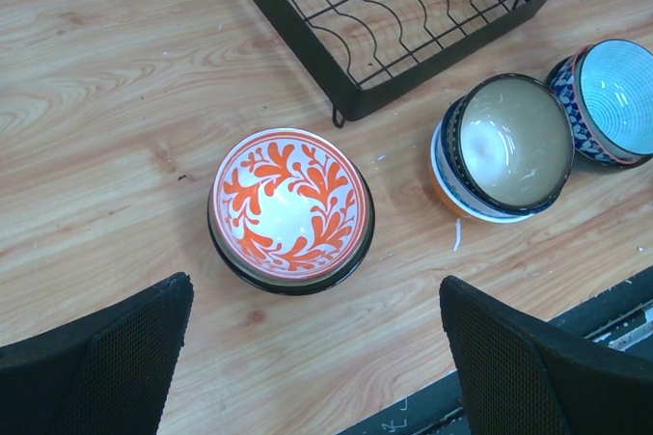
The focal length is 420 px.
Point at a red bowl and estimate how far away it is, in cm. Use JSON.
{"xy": [290, 208], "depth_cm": 34.9}
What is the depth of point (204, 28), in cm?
43.4
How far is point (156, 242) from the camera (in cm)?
36.7
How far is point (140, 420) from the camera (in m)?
0.108
